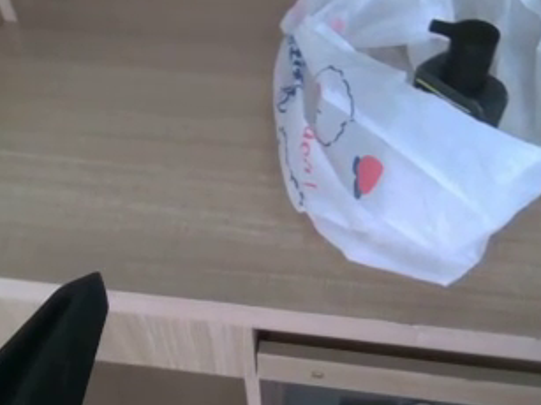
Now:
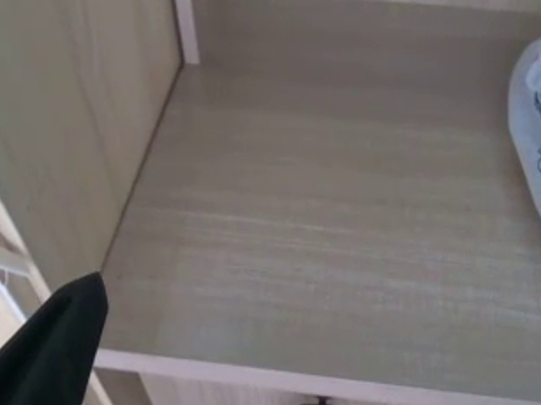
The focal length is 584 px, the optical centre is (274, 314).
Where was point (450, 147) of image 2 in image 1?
[229, 91]
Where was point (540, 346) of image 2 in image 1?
[255, 257]
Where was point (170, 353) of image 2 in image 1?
out of view
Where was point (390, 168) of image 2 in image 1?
[167, 110]
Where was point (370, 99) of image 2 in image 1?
[168, 52]
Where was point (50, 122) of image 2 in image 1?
out of view
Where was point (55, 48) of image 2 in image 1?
out of view
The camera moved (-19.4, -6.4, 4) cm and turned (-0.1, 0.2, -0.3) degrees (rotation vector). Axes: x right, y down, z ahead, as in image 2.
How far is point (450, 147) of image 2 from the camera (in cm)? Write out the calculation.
Same point in image 1: (229, 91)
Lens distortion: small
Without the rotation = (229, 91) rotated by (0.1, -0.2, 0.3) degrees = (228, 90)
Disparity in x = 228 − 450 = -222 px
Pixels from centre = 228 − 274 = -46 px
Depth = (focal length × move right − pixels from centre × move ahead) ÷ disparity = (584 × (-19.4) − (-46) × 4) ÷ (-222) = (-11329.6 − (-184)) ÷ (-222) = -11145.6 ÷ (-222) = 50.2 cm
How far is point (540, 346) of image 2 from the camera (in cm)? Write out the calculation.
Same point in image 1: (255, 257)
Lens distortion: small
Without the rotation = (255, 257) rotated by (0.1, -0.2, 0.3) degrees = (253, 256)
Disparity in x = 253 − 540 = -287 px
Pixels from centre = 253 − 274 = -21 px
Depth = (focal length × move right − pixels from centre × move ahead) ÷ disparity = (584 × (-19.4) − (-21) × 4) ÷ (-287) = (-11329.6 − (-84)) ÷ (-287) = -11245.6 ÷ (-287) = 39.2 cm
